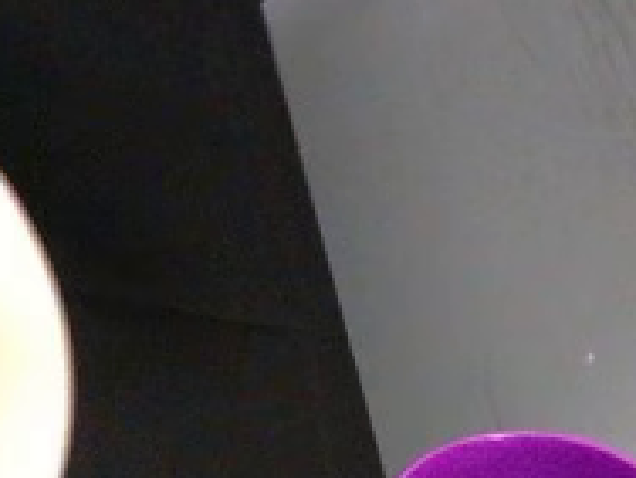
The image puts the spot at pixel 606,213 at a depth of 28.2 inches.
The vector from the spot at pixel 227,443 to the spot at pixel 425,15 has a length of 22.5 inches.
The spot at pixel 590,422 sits 27.4 inches from the camera.
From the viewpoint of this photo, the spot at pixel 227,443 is 14.7 inches away.
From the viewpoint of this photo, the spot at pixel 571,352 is 28.1 inches away.
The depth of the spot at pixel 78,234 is 14.2 inches.
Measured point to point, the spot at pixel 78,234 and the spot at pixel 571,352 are 18.2 inches apart.
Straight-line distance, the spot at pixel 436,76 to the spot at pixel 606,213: 8.2 inches.
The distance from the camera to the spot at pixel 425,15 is 33.4 inches.
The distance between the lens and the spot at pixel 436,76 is 32.6 inches.
